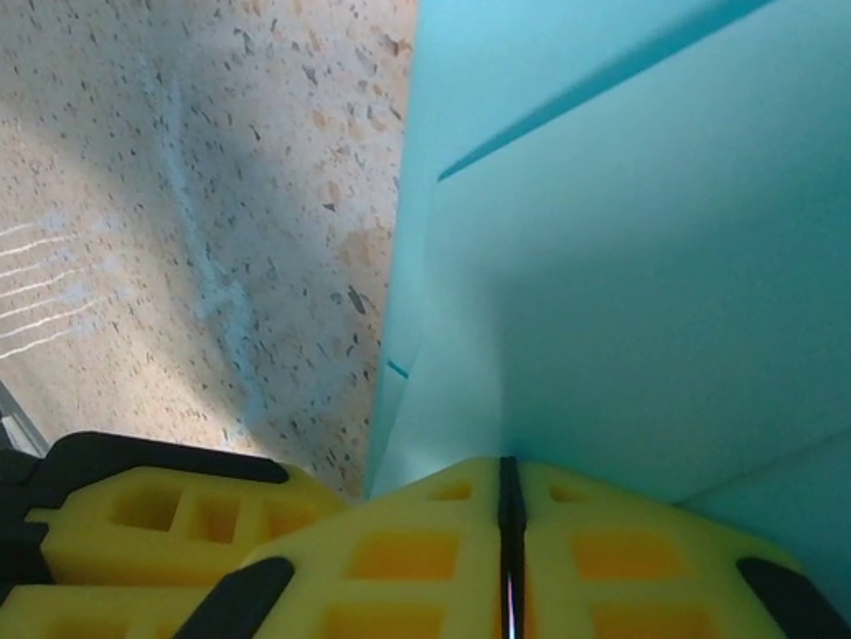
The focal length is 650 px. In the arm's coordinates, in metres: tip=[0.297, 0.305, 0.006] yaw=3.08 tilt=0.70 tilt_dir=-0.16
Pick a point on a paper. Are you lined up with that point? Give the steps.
Paper: at (716, 177)
Spot straight below the gripper: (517, 486)
Error right in the image ≈ 0.025 m
Error up in the image ≈ 0.051 m
Image right, in the arm's axes = (cos(yaw), sin(yaw)) = (cos(3.08), sin(3.08)) = (-0.998, 0.062)
Image up, in the arm's axes = (-sin(yaw), cos(yaw)) = (-0.062, -0.998)
Move = error right × image right + error up × image up = 0.025 × (-0.998, 0.062) + 0.051 × (-0.062, -0.998) = (-0.028, -0.049) m
Goal = tip + move = (0.297, 0.305) + (-0.028, -0.049) = (0.269, 0.256) m
Distance to move = √((-0.028)² + (-0.049)²) = 0.056 m
Lined up (within 0.02 m)? 0.056 ≥ 0.02, so no
